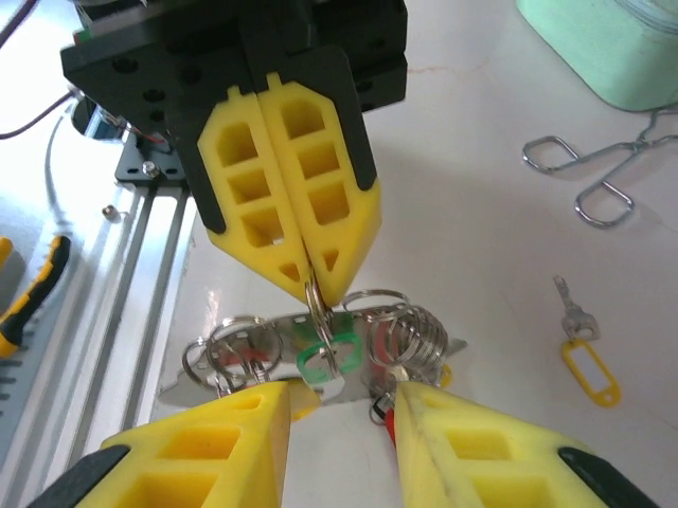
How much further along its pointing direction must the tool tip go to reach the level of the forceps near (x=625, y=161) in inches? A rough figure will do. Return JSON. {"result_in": 12}
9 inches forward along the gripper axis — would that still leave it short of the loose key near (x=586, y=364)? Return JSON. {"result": false}
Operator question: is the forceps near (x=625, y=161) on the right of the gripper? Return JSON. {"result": true}
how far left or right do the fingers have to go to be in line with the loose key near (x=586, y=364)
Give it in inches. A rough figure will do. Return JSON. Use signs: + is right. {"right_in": 7}
